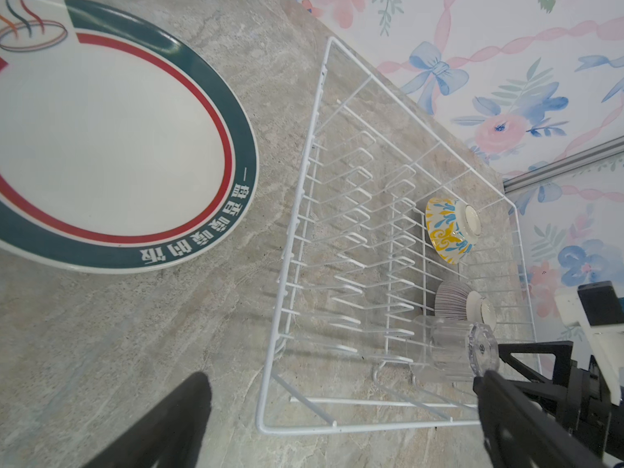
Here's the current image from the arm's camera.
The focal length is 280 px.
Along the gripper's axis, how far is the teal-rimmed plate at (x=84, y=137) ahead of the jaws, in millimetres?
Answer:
about 153 millimetres
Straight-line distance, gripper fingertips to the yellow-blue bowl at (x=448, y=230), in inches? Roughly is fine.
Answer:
about 16 inches
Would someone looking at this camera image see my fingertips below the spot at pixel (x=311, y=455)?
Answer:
no
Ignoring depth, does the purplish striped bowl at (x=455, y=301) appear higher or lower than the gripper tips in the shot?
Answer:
higher
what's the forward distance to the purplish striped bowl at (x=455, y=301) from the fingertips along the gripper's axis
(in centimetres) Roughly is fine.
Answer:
about 27 centimetres
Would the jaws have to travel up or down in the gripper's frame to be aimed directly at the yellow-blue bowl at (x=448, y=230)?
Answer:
down
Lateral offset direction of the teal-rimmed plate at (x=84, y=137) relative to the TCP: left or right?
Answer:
left
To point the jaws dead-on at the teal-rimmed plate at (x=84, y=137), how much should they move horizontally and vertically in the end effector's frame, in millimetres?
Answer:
192 millimetres left, 52 millimetres up
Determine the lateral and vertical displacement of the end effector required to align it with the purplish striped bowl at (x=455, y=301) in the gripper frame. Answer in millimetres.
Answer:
173 millimetres right, 198 millimetres down
